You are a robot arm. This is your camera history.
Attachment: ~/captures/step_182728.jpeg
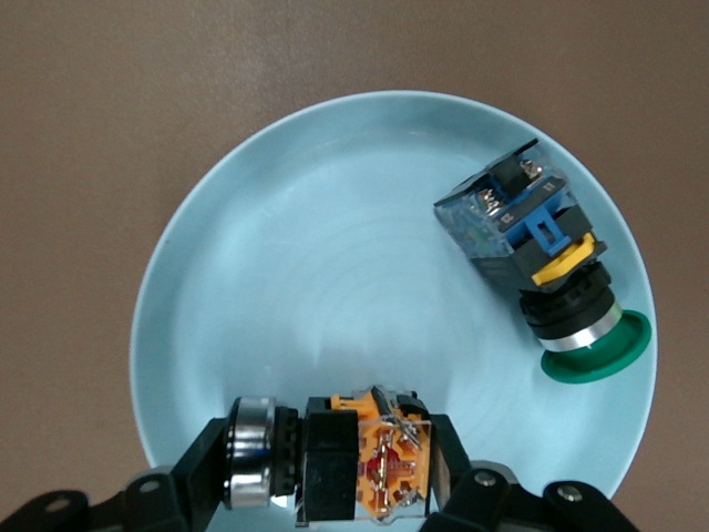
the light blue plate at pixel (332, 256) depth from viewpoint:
16 cm.
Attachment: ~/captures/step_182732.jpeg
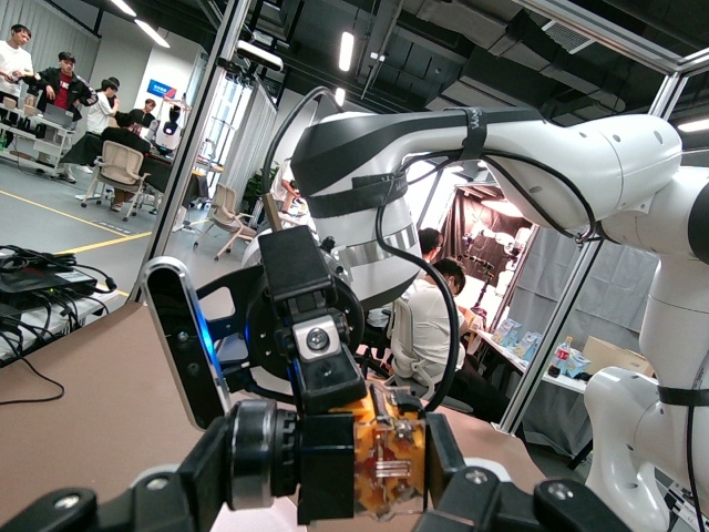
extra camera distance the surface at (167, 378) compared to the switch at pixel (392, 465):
76 cm.
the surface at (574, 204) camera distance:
44 cm.
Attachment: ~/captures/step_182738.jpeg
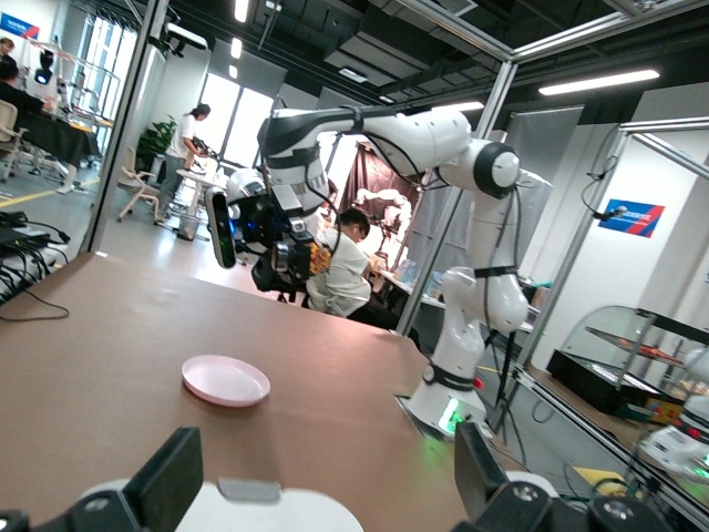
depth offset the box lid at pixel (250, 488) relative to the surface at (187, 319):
-53 cm.
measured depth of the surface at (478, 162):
84 cm.
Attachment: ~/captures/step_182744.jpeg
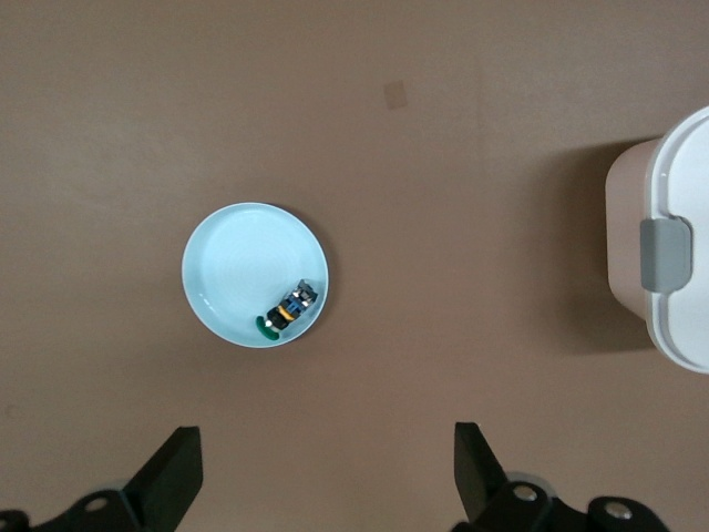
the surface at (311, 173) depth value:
52 cm.
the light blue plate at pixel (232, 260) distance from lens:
55 cm.
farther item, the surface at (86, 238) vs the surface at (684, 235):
The surface at (86, 238).
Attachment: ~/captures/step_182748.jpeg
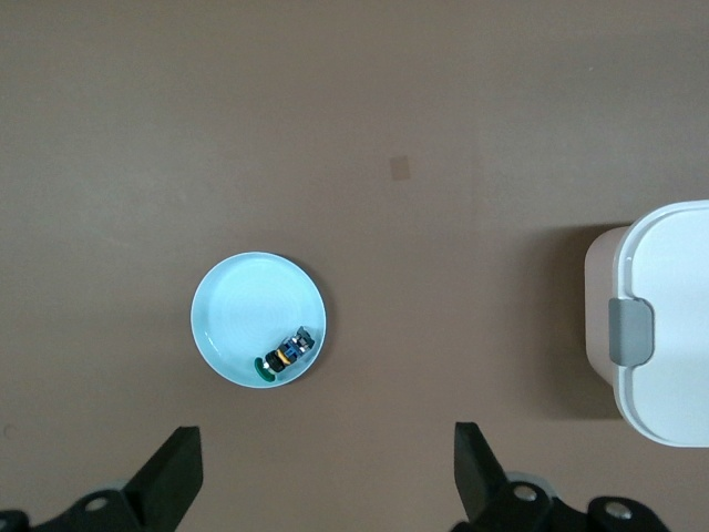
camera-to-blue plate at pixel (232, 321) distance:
59 cm.
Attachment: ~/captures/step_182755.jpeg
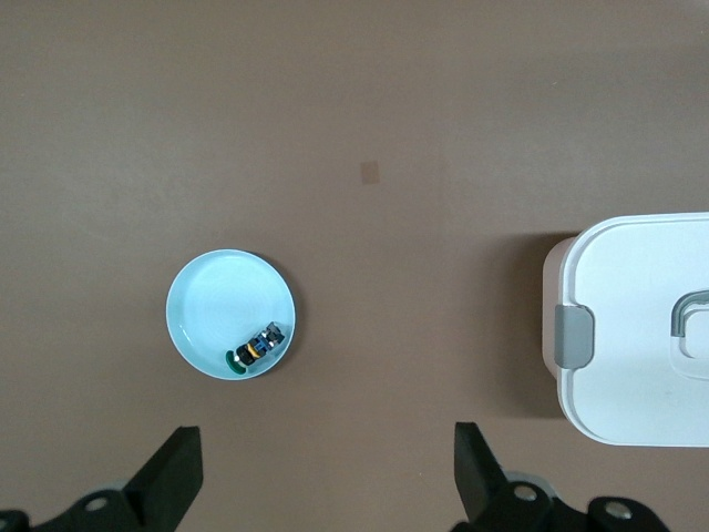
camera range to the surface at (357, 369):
61 cm.
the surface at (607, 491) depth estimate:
60 cm.
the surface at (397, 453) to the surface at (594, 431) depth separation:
18 cm.
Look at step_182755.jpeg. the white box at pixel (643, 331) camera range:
42 cm.
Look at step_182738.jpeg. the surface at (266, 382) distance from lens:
95 cm.
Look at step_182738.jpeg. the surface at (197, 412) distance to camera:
79 cm.
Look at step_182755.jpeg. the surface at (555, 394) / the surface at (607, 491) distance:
16 cm.
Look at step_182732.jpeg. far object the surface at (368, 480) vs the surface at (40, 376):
The surface at (40, 376).
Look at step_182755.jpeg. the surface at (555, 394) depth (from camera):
59 cm.
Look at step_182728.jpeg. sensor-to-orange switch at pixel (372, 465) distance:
13 cm.
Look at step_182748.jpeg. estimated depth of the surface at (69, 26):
58 cm.
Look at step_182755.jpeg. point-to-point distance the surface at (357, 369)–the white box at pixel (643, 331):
35 cm.
